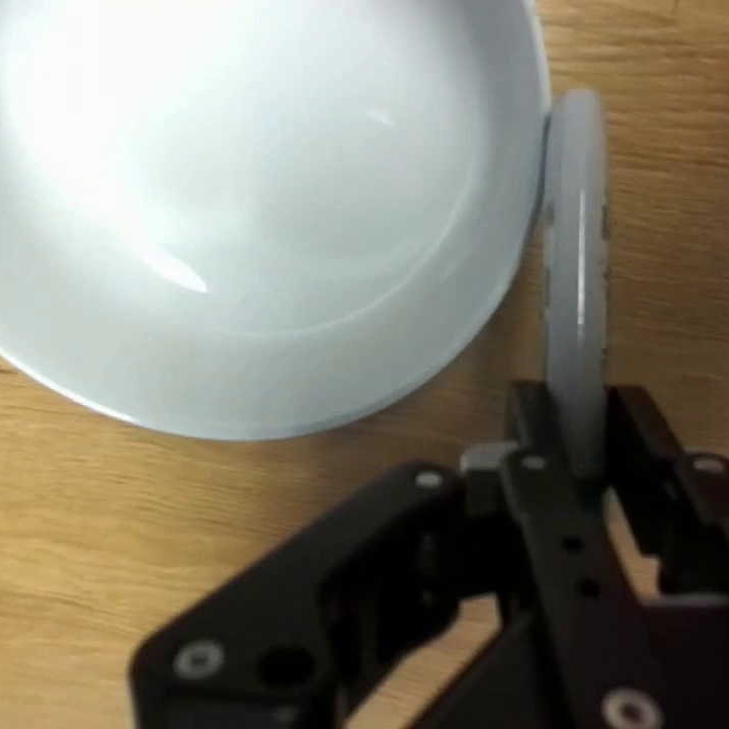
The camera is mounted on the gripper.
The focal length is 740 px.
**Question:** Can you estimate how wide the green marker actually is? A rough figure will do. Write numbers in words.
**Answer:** thirteen millimetres

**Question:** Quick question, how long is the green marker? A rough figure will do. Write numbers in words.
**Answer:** eighty-nine millimetres

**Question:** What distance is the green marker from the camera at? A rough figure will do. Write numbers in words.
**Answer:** one hundred sixty-three millimetres

